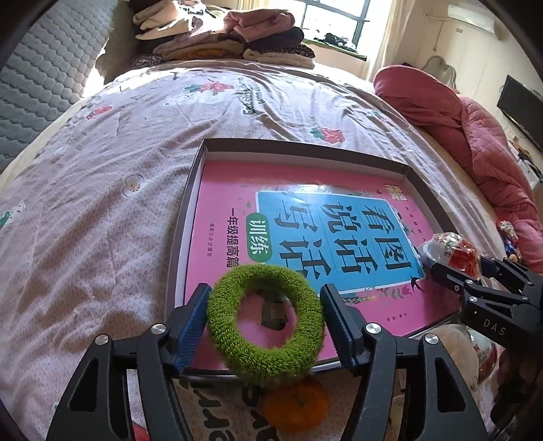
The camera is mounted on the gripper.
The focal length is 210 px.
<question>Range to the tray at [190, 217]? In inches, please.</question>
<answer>6.6</answer>
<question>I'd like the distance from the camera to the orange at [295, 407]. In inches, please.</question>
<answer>3.2</answer>
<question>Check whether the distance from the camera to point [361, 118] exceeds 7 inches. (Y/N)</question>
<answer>Y</answer>
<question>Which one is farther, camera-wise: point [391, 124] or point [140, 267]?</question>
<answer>point [391, 124]</answer>
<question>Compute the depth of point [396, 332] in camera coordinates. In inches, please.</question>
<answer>5.3</answer>
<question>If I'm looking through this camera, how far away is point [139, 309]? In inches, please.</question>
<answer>4.7</answer>
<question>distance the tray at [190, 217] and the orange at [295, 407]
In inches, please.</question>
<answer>6.2</answer>
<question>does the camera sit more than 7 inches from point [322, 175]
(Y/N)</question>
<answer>Y</answer>
